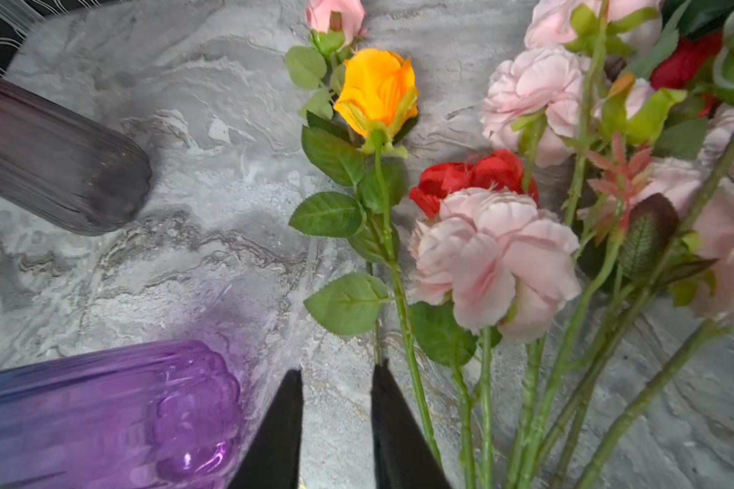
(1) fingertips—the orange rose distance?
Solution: about 8.0 in
